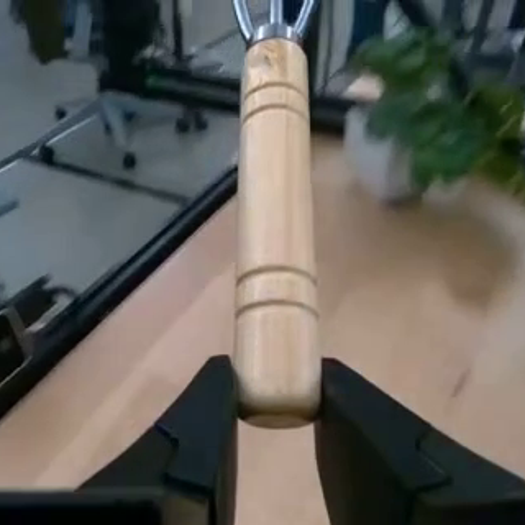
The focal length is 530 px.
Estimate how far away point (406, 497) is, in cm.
6.0
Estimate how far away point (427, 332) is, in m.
0.35
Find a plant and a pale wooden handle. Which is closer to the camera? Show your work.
Plant: pixel (458, 133), depth ≈ 38.0 cm
Pale wooden handle: pixel (276, 301), depth ≈ 10.0 cm
Depths: 10.0 < 38.0
Closer to the camera: pale wooden handle
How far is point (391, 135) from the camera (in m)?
0.39
